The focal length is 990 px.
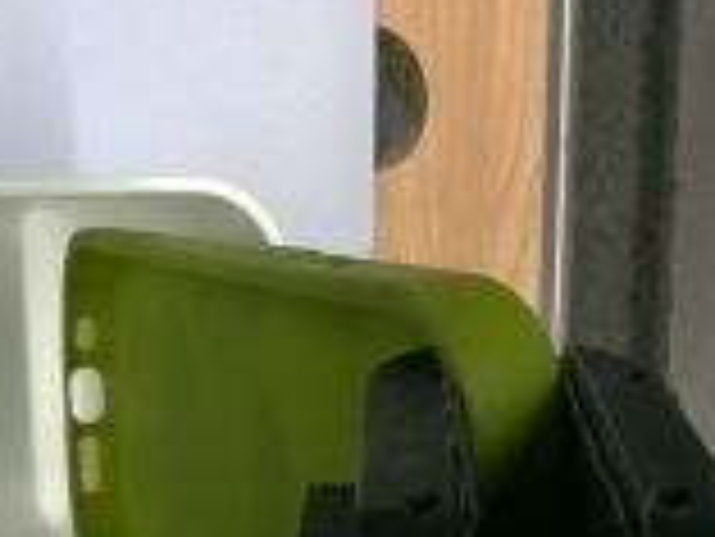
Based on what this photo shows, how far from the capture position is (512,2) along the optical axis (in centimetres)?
38.7

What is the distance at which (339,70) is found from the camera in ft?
1.049

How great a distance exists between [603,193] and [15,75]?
3.725 ft

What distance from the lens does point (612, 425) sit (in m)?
0.084

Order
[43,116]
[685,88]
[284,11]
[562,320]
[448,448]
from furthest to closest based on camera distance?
1. [685,88]
2. [562,320]
3. [284,11]
4. [43,116]
5. [448,448]

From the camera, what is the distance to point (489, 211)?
1.268ft

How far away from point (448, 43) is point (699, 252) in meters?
1.178

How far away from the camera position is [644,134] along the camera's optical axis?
135.8 cm

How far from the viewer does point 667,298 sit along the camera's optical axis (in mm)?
1408

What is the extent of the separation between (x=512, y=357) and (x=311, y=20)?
0.238m

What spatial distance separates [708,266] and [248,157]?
1283 millimetres

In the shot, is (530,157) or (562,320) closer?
(530,157)

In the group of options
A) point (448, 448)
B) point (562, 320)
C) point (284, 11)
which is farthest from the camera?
point (562, 320)

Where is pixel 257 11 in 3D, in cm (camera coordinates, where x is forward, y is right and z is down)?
(30.2, -2.9, -7.5)

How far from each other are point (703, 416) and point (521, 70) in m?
1.225

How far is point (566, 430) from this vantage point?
9.1 centimetres

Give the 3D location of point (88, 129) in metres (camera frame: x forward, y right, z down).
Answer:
(0.275, -0.071, -0.036)

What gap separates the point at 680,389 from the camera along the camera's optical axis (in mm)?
1443

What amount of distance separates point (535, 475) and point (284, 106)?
0.762 feet

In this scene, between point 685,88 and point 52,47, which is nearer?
point 52,47

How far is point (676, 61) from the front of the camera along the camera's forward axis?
1384mm

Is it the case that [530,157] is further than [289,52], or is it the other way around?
[530,157]

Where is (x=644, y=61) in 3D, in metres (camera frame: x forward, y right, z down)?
(1.348, 0.389, -0.278)
